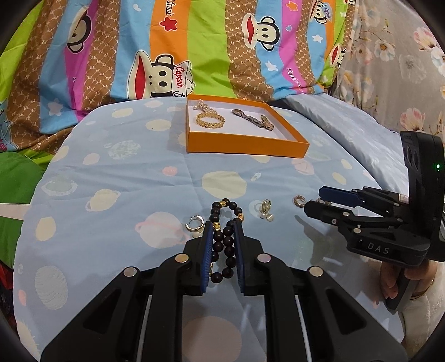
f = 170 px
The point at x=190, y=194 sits 18.8 cm from the camera.
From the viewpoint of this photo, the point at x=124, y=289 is 4.8 cm away.
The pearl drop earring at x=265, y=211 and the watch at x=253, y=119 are 24.6 cm apart.
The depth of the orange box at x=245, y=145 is 24.8 cm.
